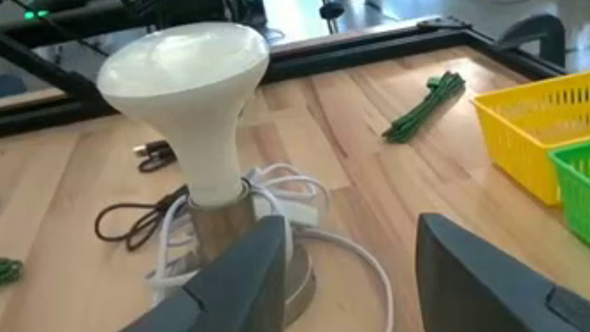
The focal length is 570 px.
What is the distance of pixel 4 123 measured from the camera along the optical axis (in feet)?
2.365

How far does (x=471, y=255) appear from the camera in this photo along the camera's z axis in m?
0.086

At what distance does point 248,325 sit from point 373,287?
0.313 m

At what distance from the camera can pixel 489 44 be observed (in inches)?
28.31

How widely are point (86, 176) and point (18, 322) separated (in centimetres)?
21.6

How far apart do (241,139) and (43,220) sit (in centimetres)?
20.8

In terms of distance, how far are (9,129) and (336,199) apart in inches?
18.69

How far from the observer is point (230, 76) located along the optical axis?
0.277 metres

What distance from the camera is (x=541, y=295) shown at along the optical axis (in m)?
0.072

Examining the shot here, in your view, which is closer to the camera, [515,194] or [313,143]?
[515,194]

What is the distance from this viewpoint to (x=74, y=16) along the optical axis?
112.1 cm

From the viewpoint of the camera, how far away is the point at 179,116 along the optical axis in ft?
0.924

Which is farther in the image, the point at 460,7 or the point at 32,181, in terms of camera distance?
the point at 460,7

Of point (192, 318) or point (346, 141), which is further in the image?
point (346, 141)

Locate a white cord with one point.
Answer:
(378,274)

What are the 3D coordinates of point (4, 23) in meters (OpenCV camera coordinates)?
(-0.564, -0.277, 1.095)

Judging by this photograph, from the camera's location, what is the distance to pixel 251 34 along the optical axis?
1.052 ft

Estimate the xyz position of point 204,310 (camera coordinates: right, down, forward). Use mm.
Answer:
(-11, 17, 68)
